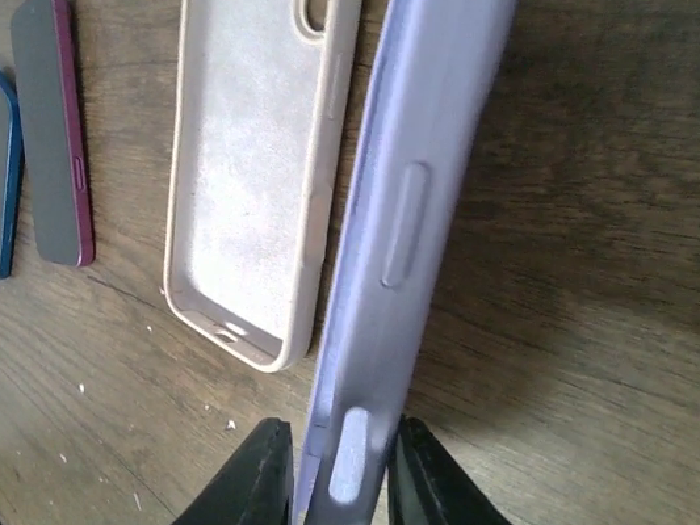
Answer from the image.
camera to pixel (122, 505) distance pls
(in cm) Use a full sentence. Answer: The camera sees pixel (122, 505) at a depth of 29.3 centimeters.
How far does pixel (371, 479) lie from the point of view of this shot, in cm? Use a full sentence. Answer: The depth of pixel (371, 479) is 8.4 centimeters.
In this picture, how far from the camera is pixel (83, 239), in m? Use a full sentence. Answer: From the viewpoint of this photo, pixel (83, 239) is 0.270 meters away.
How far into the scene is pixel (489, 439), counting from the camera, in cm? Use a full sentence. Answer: The distance between the lens and pixel (489, 439) is 13.4 centimeters.
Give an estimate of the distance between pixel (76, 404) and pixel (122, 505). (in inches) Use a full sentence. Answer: Going straight from pixel (76, 404) to pixel (122, 505) covers 2.8 inches.
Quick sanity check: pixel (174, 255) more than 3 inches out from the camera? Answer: yes
